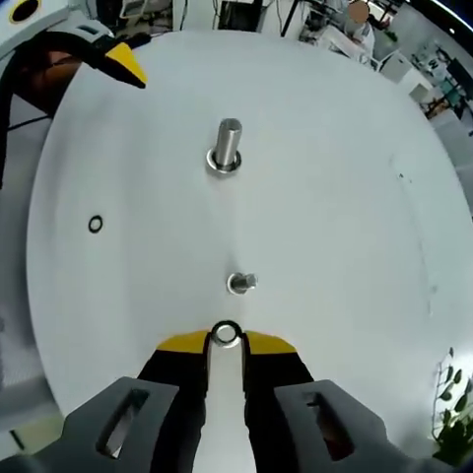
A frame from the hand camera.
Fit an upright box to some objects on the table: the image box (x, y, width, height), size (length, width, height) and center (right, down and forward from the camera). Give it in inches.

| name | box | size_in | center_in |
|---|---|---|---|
| large metal bolt | [207, 118, 35, 55] | [1.3, 1.0, 2.6] | [-0.4, -3.2, 7.3] |

